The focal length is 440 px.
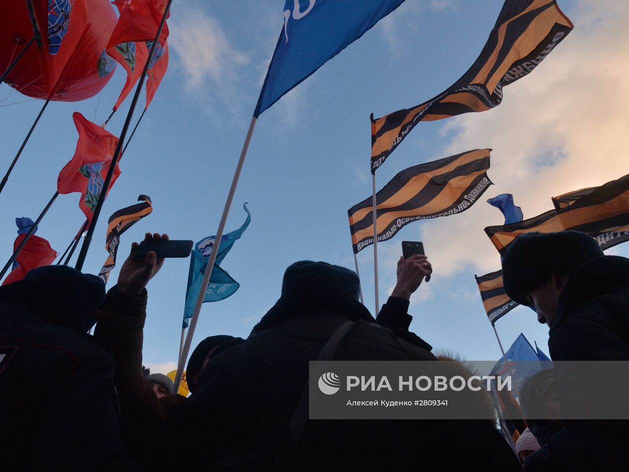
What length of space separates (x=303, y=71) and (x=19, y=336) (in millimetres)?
3909

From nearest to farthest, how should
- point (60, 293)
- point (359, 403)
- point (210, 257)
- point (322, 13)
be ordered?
point (359, 403) → point (60, 293) → point (210, 257) → point (322, 13)

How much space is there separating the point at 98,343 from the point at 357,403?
40.2 inches

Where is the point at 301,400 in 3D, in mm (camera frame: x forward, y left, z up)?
(1337, 41, -504)

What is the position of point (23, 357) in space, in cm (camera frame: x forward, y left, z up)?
(142, 96, -40)

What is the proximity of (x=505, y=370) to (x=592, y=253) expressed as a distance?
9.92m

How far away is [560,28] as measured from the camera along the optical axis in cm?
626

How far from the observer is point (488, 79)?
6.85 m

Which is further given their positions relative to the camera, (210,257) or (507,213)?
(507,213)

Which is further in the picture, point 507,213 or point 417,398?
point 507,213

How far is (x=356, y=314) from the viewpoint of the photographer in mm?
1704

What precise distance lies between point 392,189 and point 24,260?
759 centimetres

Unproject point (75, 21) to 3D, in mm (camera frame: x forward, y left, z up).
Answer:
(7856, 4341, 3894)

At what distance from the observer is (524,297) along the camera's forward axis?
7.25 feet

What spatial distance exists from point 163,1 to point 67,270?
250 inches

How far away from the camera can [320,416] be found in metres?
1.32

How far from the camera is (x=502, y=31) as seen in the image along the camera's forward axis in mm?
6933

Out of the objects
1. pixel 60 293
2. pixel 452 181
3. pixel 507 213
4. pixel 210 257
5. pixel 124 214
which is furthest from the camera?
pixel 507 213

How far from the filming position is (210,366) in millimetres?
1570

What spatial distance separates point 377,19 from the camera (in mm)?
4779

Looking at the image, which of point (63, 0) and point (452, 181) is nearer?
point (63, 0)

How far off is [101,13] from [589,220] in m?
9.56

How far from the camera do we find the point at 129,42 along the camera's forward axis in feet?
26.7
